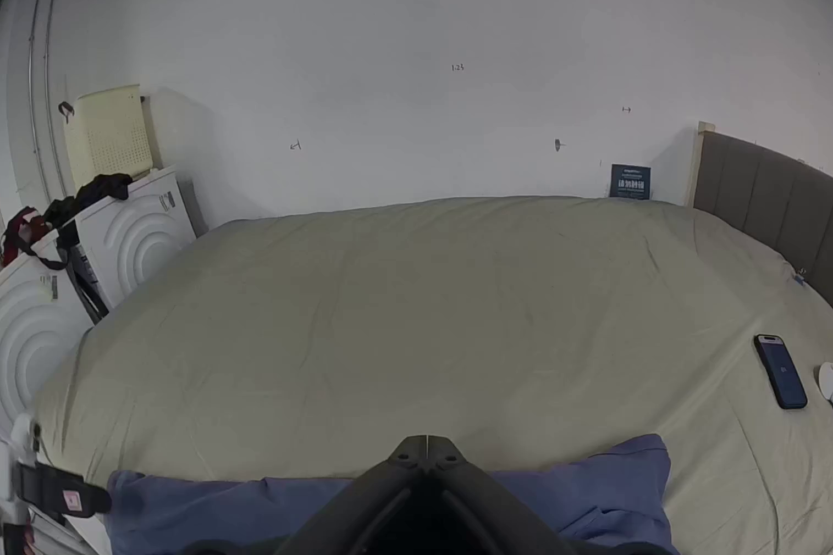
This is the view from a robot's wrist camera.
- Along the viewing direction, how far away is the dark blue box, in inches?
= 39.3
